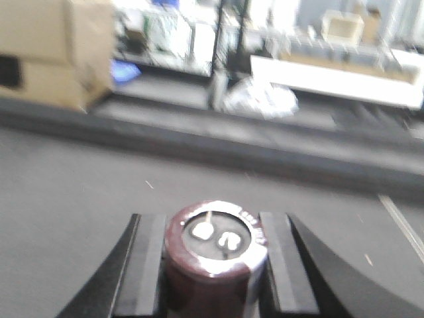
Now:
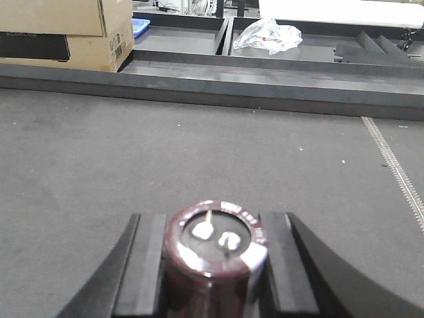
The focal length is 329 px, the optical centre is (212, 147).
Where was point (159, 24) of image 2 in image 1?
[148, 75]
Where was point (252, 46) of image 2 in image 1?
[246, 108]
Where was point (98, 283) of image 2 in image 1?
on the gripper
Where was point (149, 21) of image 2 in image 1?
[137, 69]
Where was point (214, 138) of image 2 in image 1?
hidden
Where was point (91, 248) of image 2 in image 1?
out of view
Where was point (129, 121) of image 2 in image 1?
[84, 172]
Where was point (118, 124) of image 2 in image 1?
[69, 175]
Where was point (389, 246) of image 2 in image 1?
out of view
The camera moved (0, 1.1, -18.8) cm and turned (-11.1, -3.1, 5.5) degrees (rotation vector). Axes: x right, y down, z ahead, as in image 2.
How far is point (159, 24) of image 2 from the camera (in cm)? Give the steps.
Match in image 1: (148, 75)
Lens distortion: small
With the camera's turn undone = (148, 75) rotated by (11.1, 3.1, -5.5) degrees = (153, 12)
Shift in y = 12 − 24 = -12 px
Pixels from centre = 12 − 147 = -135 px
Depth = (focal length × move down − pixels from centre × move ahead) / shift = (329 × 1.1 − (-135) × (-18.8)) / (-12) = (361.9 − 2538) / (-12) = -2176.1 / (-12) = 181.3 cm
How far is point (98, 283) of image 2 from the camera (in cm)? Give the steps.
Match in image 1: it moves with the camera, so can't triangulate
Estimated depth ≈ 8.1 cm
